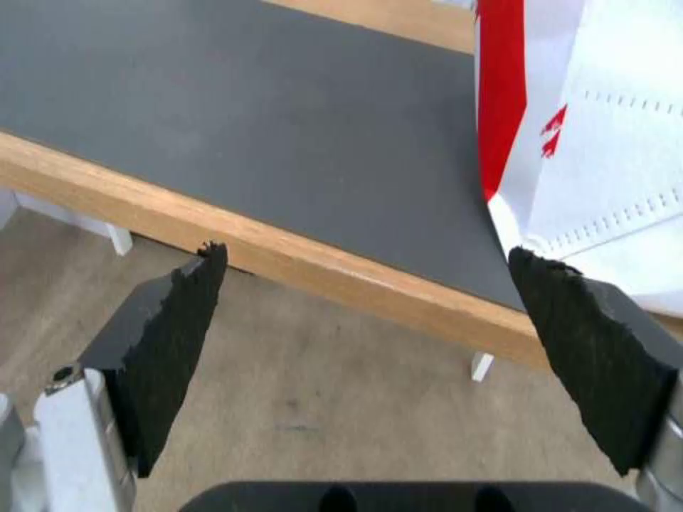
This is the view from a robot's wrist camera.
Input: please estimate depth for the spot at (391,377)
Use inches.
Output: 44.3 inches or so.
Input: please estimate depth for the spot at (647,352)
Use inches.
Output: 3.0 inches or so.
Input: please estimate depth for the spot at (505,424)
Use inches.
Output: 43.3 inches or so.
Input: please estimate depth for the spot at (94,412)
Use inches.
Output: 2.5 inches or so.
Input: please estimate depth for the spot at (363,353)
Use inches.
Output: 45.5 inches or so.
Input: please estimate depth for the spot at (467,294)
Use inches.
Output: 9.4 inches or so.
